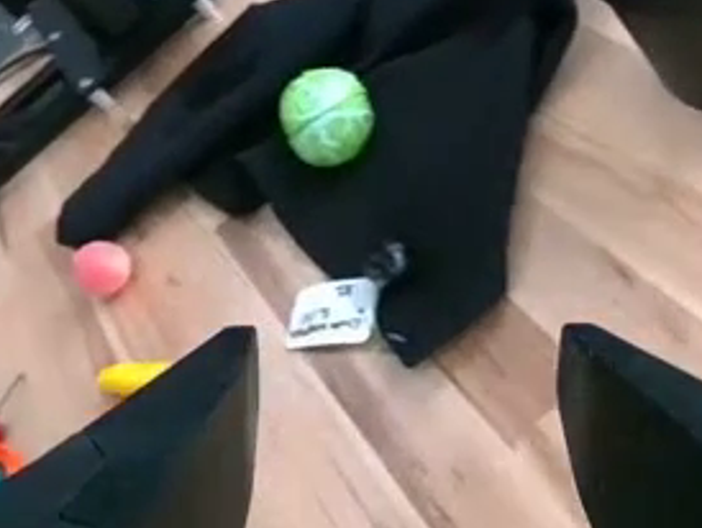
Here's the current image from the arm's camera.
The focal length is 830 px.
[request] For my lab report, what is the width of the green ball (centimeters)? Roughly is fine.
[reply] Around 5 cm across.
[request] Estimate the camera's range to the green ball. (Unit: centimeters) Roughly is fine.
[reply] Roughly 44 cm from the viewpoint.
